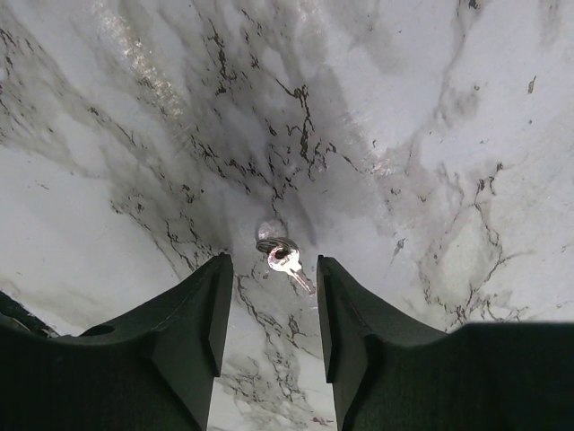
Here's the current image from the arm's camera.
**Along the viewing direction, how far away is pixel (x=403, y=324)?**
Approximately 77mm.

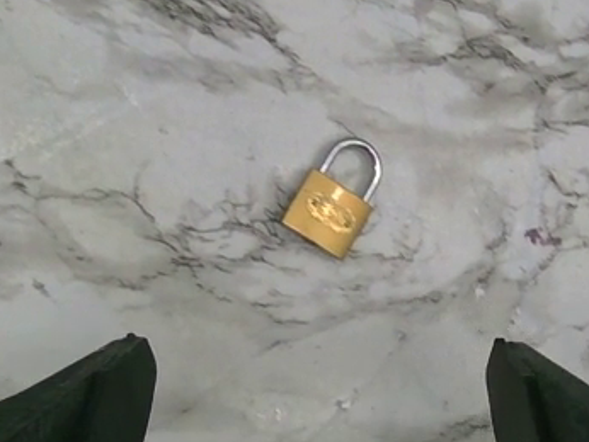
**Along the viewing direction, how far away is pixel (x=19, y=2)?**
Approximately 298mm.

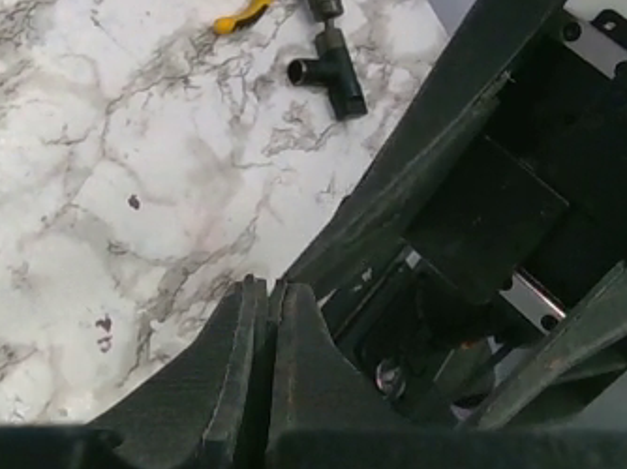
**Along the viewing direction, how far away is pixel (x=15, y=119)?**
Approximately 413mm.

